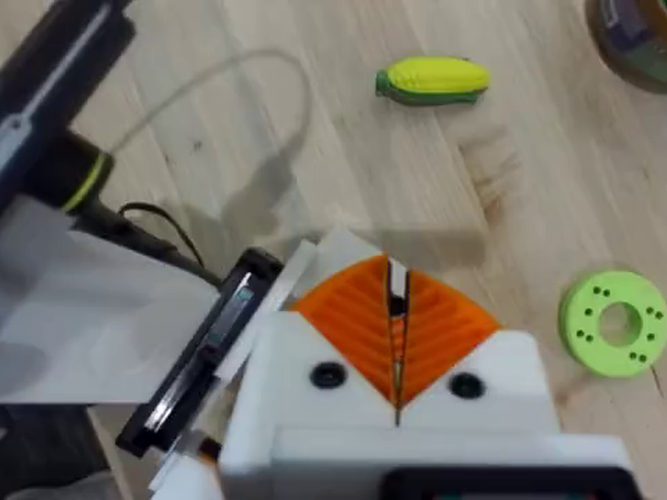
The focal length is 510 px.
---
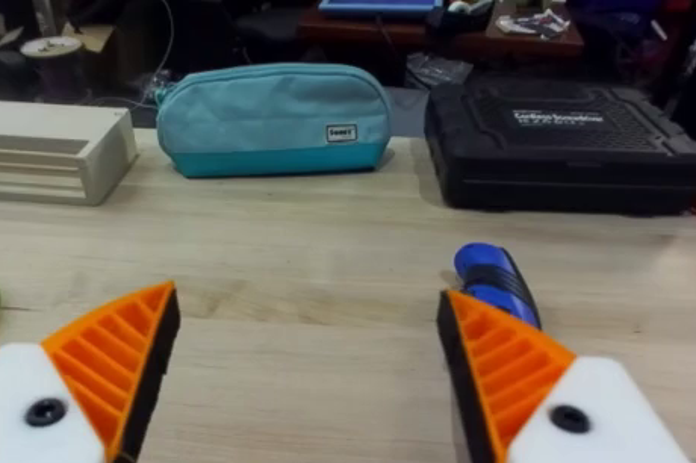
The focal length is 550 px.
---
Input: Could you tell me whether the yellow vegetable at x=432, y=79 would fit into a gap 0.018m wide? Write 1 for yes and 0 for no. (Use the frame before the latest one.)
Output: 0
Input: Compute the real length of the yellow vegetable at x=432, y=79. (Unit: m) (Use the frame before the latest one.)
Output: Roughly 0.092m
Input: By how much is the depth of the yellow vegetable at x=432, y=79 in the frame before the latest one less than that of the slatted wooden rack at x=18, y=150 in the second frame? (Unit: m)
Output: 0.135m
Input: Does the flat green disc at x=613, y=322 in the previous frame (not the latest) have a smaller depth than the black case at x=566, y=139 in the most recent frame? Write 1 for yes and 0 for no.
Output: 1
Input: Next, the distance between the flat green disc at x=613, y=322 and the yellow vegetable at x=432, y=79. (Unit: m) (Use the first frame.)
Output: Roughly 0.255m
